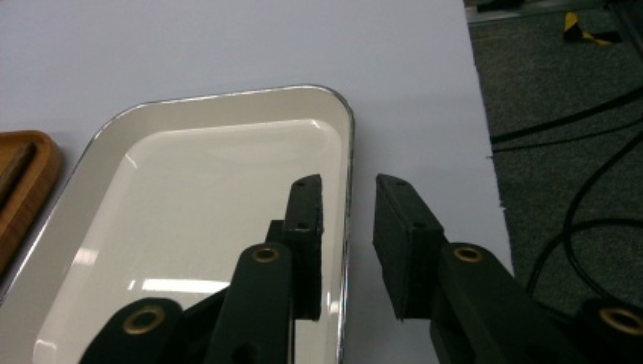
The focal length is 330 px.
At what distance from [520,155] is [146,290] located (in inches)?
34.20

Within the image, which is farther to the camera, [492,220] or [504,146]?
[504,146]

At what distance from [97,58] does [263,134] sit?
187 mm

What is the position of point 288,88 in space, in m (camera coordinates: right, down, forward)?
(-0.016, -0.047, 0.166)

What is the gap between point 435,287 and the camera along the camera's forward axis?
0.246 feet

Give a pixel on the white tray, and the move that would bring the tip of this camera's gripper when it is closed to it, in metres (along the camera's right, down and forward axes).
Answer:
[197,228], offset (-0.068, 0.016, 0.046)

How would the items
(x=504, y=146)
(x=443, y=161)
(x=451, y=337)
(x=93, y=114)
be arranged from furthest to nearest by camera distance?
1. (x=504, y=146)
2. (x=93, y=114)
3. (x=443, y=161)
4. (x=451, y=337)

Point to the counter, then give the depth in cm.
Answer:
(423, 114), 16.2 cm

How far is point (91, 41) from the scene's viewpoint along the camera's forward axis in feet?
0.923

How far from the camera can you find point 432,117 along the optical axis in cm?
16.0

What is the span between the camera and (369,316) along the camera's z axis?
0.121m

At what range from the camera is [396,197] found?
87 millimetres

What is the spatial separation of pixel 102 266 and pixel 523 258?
0.754m

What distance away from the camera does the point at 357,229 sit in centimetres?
14.0

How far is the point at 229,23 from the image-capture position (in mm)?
244

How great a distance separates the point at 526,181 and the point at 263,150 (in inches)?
30.73

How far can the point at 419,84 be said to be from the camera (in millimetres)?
172

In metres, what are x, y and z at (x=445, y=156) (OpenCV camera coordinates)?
(0.056, -0.011, 0.147)

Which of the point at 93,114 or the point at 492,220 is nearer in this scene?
the point at 492,220
